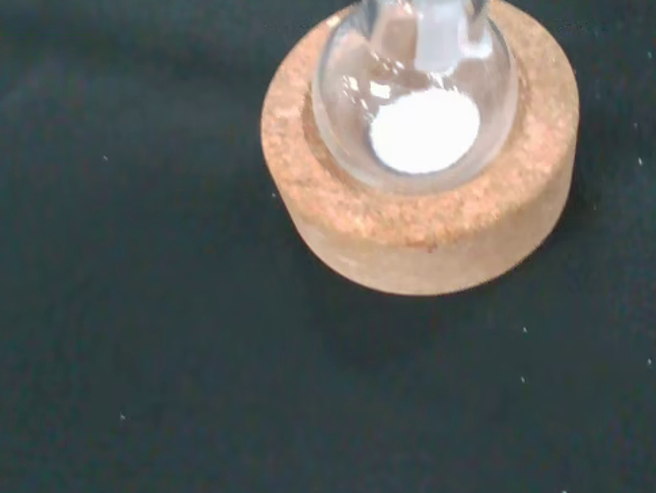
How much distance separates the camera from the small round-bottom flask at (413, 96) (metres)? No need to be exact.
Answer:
0.19 metres.
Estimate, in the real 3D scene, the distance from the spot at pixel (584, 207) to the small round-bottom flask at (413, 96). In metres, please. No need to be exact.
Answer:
0.06 metres.
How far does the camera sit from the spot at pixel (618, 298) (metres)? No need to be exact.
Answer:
0.20 metres.
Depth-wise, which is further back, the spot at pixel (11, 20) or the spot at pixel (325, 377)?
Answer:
The spot at pixel (11, 20).
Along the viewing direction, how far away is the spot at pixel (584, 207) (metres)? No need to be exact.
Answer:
0.21 metres.
